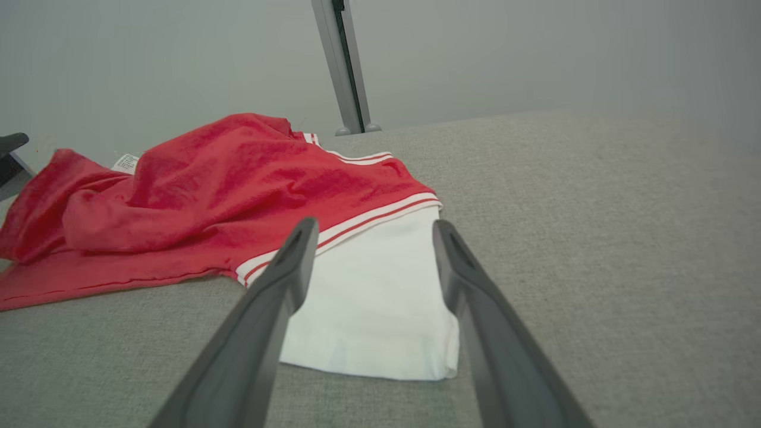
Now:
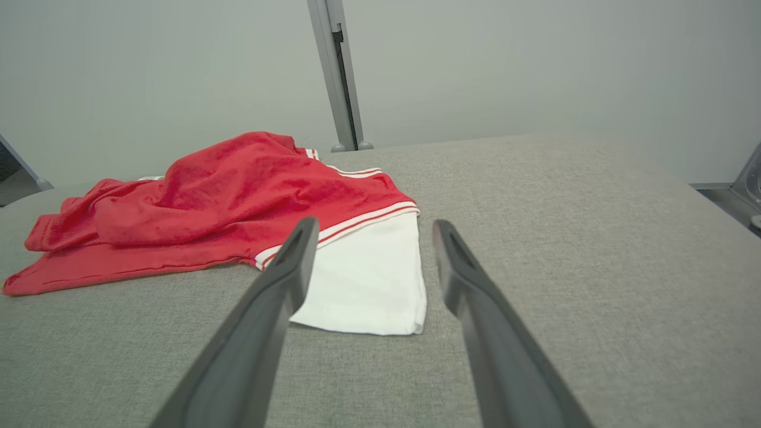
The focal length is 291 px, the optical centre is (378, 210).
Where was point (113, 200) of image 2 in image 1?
[88, 196]
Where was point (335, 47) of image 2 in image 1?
[335, 15]
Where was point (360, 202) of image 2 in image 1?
[367, 195]
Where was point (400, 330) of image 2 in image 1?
[424, 373]
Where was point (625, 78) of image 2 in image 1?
[666, 42]
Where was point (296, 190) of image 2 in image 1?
[289, 182]
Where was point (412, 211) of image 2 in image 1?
[433, 206]
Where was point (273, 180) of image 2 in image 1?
[261, 170]
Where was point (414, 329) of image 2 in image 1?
[444, 373]
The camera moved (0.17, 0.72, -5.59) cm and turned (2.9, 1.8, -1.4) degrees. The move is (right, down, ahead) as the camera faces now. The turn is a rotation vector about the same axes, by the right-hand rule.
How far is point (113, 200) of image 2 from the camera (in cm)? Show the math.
In image 1: (88, 196)
Lens distortion: too large to triangulate
Depth ≈ 32.8 cm
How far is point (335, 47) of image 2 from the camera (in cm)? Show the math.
In image 1: (335, 15)
Lens distortion: small
Without the rotation = (335, 15) rotated by (-2.9, -1.8, 1.4) degrees = (332, 34)
Disparity in y = 34 - 47 = -13 px
Pixels from centre = 34 - 210 = -176 px
Depth = (focal length · move down - pixels from centre · move ahead) / disparity = (291 · 0.72 - (-176) · (-5.59)) / (-13) = (209.52 - 983.84) / (-13) = -774.32 / (-13) = 59.6 cm
